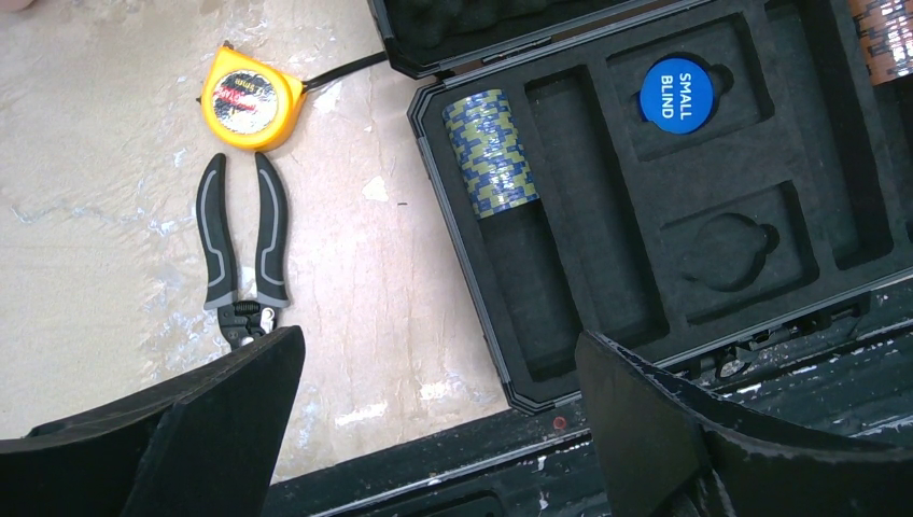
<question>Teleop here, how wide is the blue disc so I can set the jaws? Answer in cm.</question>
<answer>4.7 centimeters</answer>
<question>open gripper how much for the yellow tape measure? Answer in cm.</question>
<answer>5.9 centimeters</answer>
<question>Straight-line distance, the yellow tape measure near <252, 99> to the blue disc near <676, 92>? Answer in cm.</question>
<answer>27.2 centimeters</answer>
